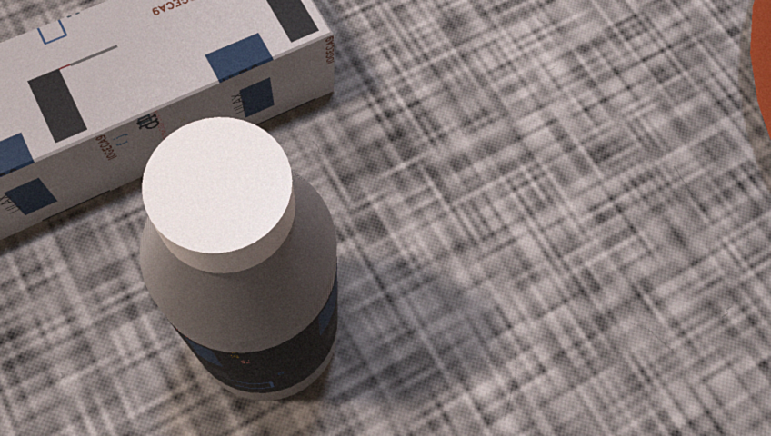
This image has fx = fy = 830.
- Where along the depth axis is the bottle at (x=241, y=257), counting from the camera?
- 6.6 inches
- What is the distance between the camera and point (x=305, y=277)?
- 7.5 inches
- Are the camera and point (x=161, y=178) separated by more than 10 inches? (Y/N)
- N
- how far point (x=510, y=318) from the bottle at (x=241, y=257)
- 5.7 inches
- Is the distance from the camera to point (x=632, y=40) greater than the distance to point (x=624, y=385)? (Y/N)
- Y
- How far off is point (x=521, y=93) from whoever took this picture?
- 12.7 inches
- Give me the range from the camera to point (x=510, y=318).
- 11.4 inches
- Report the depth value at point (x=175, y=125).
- 11.1 inches
